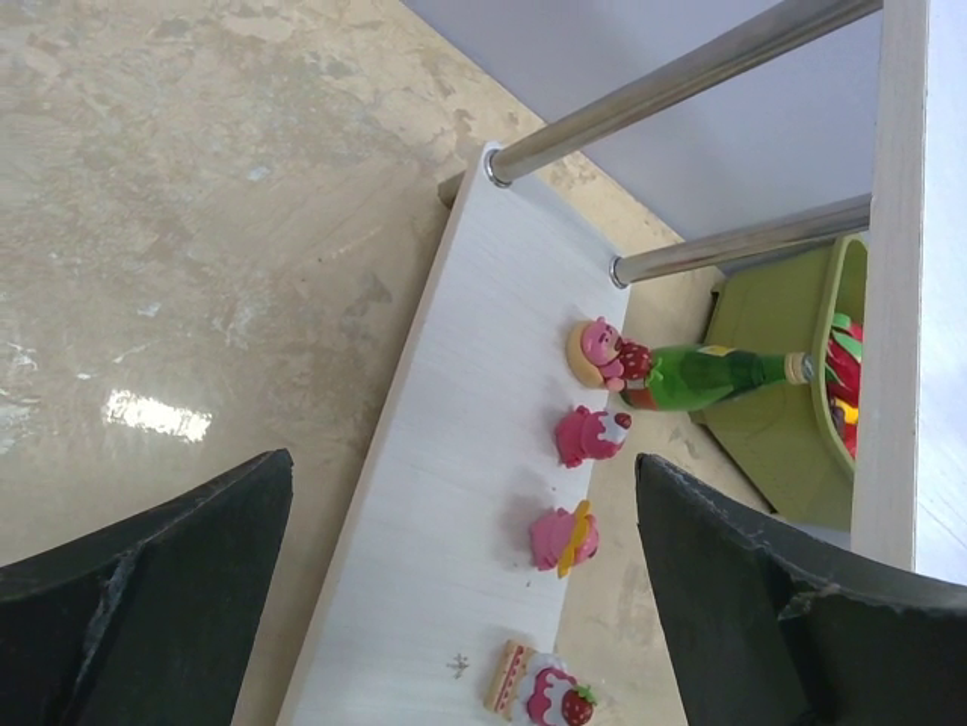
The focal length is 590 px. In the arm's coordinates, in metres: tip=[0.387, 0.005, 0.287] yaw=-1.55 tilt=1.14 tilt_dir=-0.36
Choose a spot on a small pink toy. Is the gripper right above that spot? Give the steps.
Small pink toy: at (585, 434)
Where the gripper would land: (185, 462)
Offset right in the picture ≈ 0.257 m
Offset up in the picture ≈ 0.024 m
Picture right, in the arm's axes = (cos(yaw), sin(yaw)) = (cos(-1.55), sin(-1.55)) = (0.021, -1.000)
Picture up, in the arm's axes = (-sin(yaw), cos(yaw)) = (1.000, 0.021)
Move = offset right · picture right + offset up · picture up = 0.257 · (0.021, -1.000) + 0.024 · (1.000, 0.021) = (0.029, -0.256) m
Target = tip + move = (0.387, 0.005) + (0.029, -0.256) = (0.416, -0.251) m
Length of the move = √(0.029² + (-0.256)²) = 0.258 m
Lined up (within 0.02 m)? 0.258 ≥ 0.02, so no
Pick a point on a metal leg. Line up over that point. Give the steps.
Metal leg: at (787, 26)
Where the gripper would land: (185, 462)
Offset right in the picture ≈ 0.191 m
Offset up in the picture ≈ 0.218 m
Picture right, in the arm's axes = (cos(yaw), sin(yaw)) = (cos(-1.55), sin(-1.55)) = (0.021, -1.000)
Picture up, in the arm's axes = (-sin(yaw), cos(yaw)) = (1.000, 0.021)
Move = offset right · picture right + offset up · picture up = 0.191 · (0.021, -1.000) + 0.218 · (1.000, 0.021) = (0.222, -0.186) m
Target = tip + move = (0.387, 0.005) + (0.222, -0.186) = (0.609, -0.181) m
Length of the move = √(0.222² + (-0.186)²) = 0.290 m
Lined up before moving (within 0.02 m)? 0.290 ≥ 0.02, so no
